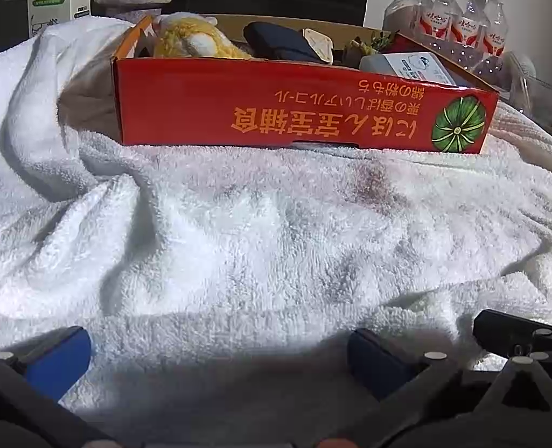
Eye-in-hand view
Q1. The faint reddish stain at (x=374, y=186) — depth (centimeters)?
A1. The distance between the lens and the faint reddish stain at (x=374, y=186) is 27.9 centimeters.

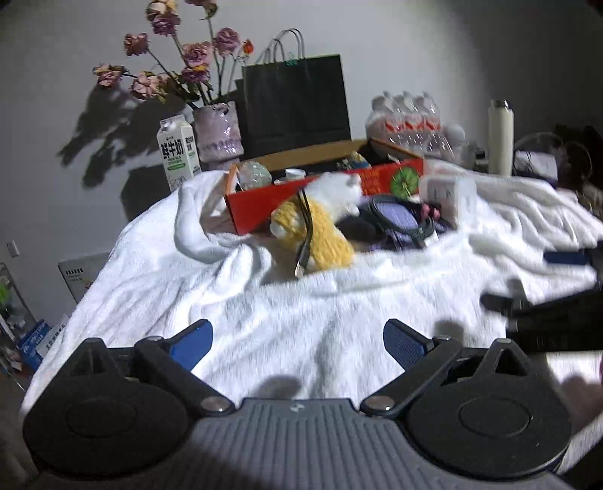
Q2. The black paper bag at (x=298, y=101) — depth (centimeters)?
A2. The distance between the lens and the black paper bag at (x=298, y=101) is 62.5 centimeters.

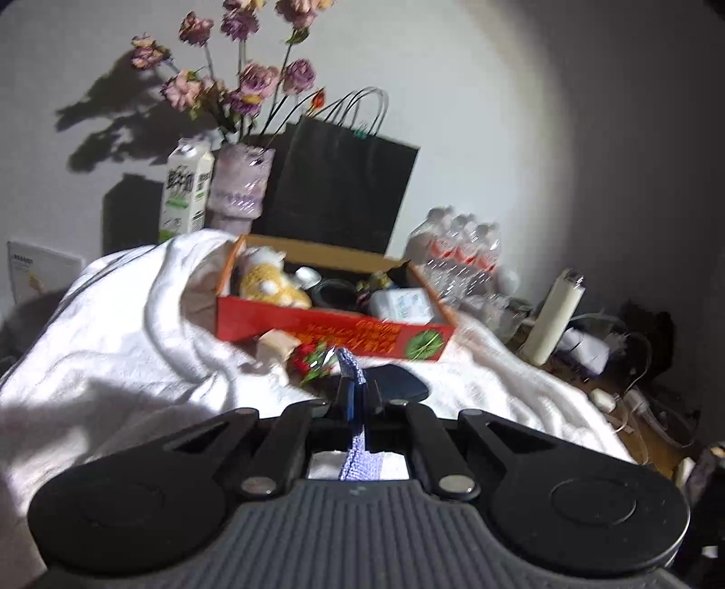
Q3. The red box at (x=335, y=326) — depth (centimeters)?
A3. The distance between the lens and the red box at (x=335, y=326) is 43.0 centimeters.

